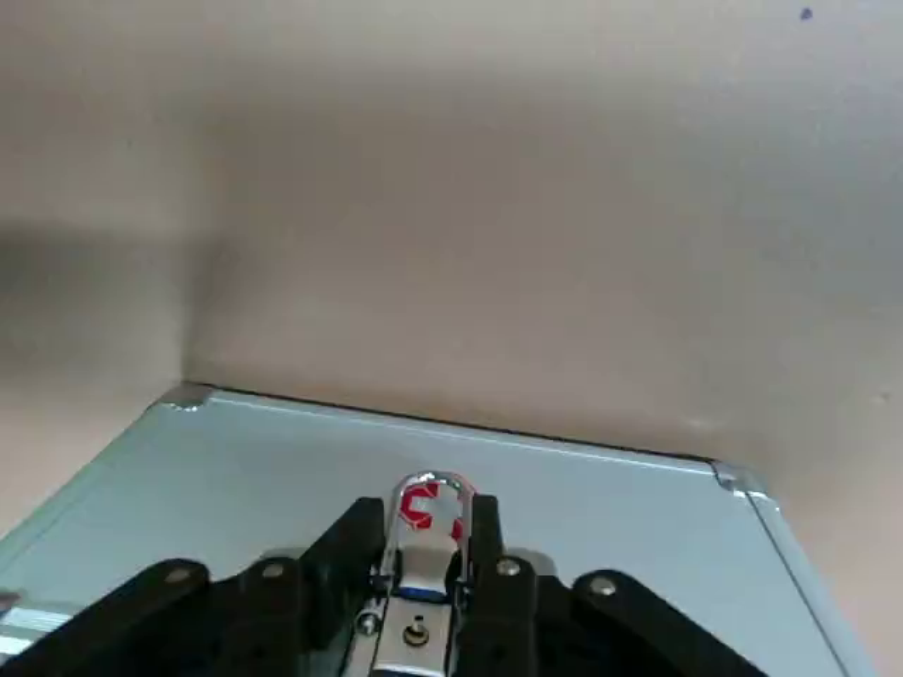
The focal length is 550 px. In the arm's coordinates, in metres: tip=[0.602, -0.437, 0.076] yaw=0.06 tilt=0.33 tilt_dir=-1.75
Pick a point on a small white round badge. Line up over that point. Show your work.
Small white round badge: pixel (426, 505)
Going straight down, the gripper lands at: (425, 523)
Offset right in the image ≈ -0.001 m
Offset up in the image ≈ -0.004 m
Image right, in the arm's axes = (cos(yaw), sin(yaw)) = (cos(0.06), sin(0.06)) = (0.998, 0.060)
Image up, in the arm's axes = (-sin(yaw), cos(yaw)) = (-0.060, 0.998)
Move = offset right × image right + offset up × image up = -0.001 × (0.998, 0.060) + (-0.004) × (-0.060, 0.998) = (-0.001, -0.004) m
New position = tip + move = (0.602, -0.437) + (-0.001, -0.004) = (0.601, -0.441) m
Distance to move = √((-0.001)² + (-0.004)²) = 0.004 m
Lined up already (within 0.02 m)? 0.004 < 0.02, so yes
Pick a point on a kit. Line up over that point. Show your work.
Kit: pixel (608, 494)
Going straight down, the gripper lands at: (425, 523)
Offset right in the image ≈ 0.060 m
Offset up in the image ≈ -0.020 m (measured in the arm's xy plane; from this camera angle, the point appears above the landing spot)
Image right, in the arm's axes = (cos(yaw), sin(yaw)) = (cos(0.06), sin(0.06)) = (0.998, 0.060)
Image up, in the arm's axes = (-sin(yaw), cos(yaw)) = (-0.060, 0.998)
Move = offset right × image right + offset up × image up = 0.060 × (0.998, 0.060) + (-0.020) × (-0.060, 0.998) = (0.061, -0.016) m
New position = tip + move = (0.602, -0.437) + (0.061, -0.016) = (0.663, -0.453) m
Distance to move = √(0.061² + (-0.016)²) = 0.063 m
Lined up already (within 0.02 m)? 0.063 ≥ 0.02, so no
